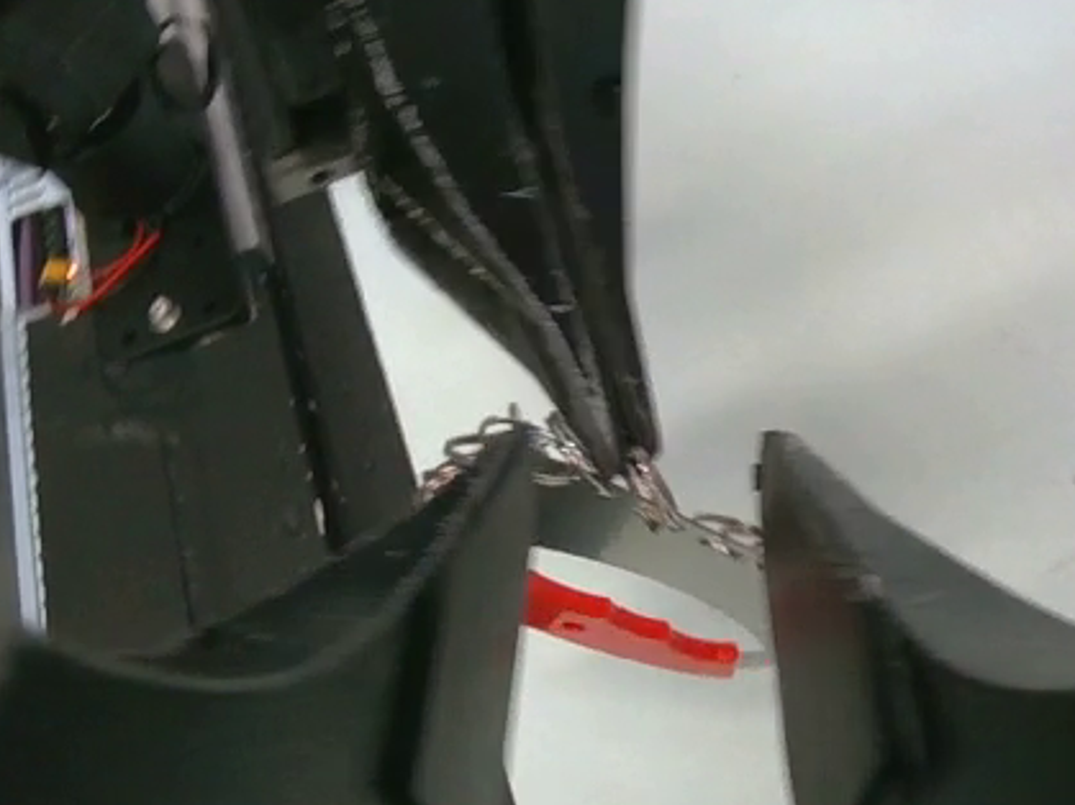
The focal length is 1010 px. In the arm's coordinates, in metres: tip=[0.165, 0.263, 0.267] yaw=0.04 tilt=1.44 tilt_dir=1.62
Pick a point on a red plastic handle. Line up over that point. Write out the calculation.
Red plastic handle: at (586, 619)
Spot straight below the gripper: (719, 745)
Gap right in the image ~ -0.028 m
Gap up in the image ~ 0.008 m
Image right, in the arm's axes = (cos(yaw), sin(yaw)) = (cos(0.04), sin(0.04)) = (0.999, 0.040)
Image up, in the arm's axes = (-sin(yaw), cos(yaw)) = (-0.040, 0.999)
Move = gap right * image right + gap up * image up = -0.028 * (0.999, 0.040) + 0.008 * (-0.040, 0.999) = (-0.028, 0.007) m
New position = tip + move = (0.165, 0.263) + (-0.028, 0.007) = (0.137, 0.270) m
Distance to move = sqrt((-0.028)**2 + 0.007**2) = 0.029 m
Lined up to begin with (within 0.02 m)? 0.029 >= 0.02, so no
